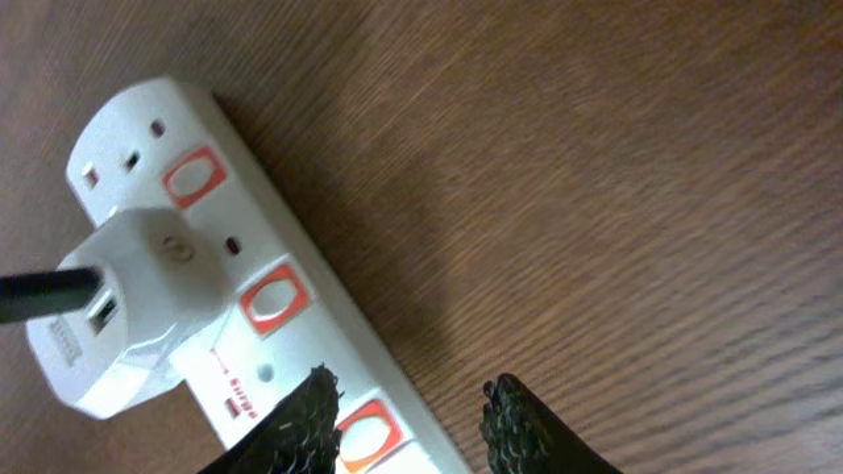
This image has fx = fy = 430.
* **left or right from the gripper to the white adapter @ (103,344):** left
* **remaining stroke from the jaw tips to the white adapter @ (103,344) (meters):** 0.028
